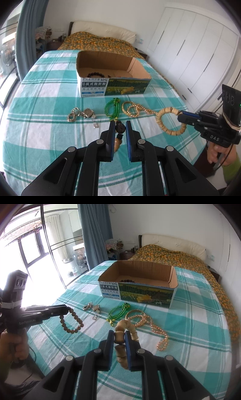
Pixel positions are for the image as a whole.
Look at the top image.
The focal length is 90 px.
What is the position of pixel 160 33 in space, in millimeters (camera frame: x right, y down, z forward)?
(1213, -1972, 2047)

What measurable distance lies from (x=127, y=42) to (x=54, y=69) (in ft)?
7.375

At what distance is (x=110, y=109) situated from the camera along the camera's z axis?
0.302 m

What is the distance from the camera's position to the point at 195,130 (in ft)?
1.166

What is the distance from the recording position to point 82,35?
4.990ft

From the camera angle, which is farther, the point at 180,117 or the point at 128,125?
the point at 180,117

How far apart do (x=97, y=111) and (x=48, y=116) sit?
0.154 m

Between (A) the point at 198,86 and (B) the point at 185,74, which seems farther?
(B) the point at 185,74

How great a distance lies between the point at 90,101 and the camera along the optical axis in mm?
300

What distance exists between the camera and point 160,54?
2.218m

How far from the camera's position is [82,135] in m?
0.213

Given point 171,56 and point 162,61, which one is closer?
point 171,56

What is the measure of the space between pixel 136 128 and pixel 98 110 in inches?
5.20

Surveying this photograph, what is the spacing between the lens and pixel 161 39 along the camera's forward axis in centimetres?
208.7

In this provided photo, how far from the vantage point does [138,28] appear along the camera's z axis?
206.6 cm

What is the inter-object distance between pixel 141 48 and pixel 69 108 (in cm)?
303.6

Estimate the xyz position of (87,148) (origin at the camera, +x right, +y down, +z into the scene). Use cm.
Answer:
(-2.7, 4.0, 6.7)
